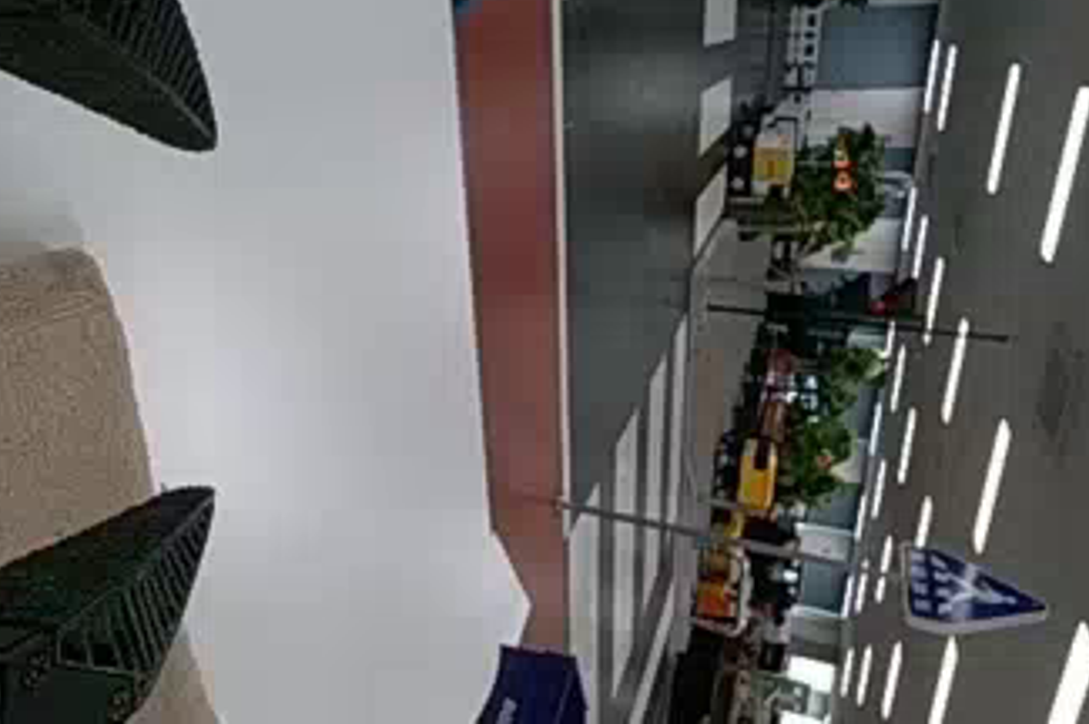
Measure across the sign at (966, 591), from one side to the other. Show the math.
Actual size ~ 47.2 cm
Edge pixels: (906, 591), (1023, 591)
Apparent size = 1023 - 906 = 117 px
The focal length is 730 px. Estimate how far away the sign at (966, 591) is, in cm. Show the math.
Depth = focal length * actual size / apparent size = 730 * 47.2 / 117 = 294.5 cm
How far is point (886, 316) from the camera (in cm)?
631.3
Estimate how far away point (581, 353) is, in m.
3.840
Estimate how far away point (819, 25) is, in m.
10.484
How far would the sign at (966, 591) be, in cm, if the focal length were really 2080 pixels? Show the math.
Depth = focal length * actual size / apparent size = 2080 * 47.2 / 117 = 839.1 cm
